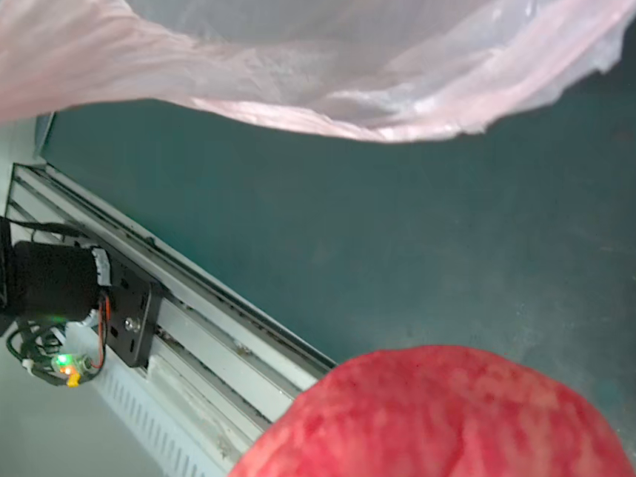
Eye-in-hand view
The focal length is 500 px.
Figure out whether the spot at pixel (579, 184) or the spot at pixel (224, 375) is nearer the camera.
Answer: The spot at pixel (579, 184).
Estimate the camera's range to the spot at pixel (193, 387). Give it in centimetres. Spell it out.
Answer: Thirty-seven centimetres.
In this image, which is closer: the spot at pixel (178, 240) or the spot at pixel (90, 443)?
Answer: The spot at pixel (178, 240).
is the spot at pixel (483, 214) behind the spot at pixel (22, 298) depth-wise
Yes or no?
Answer: No.
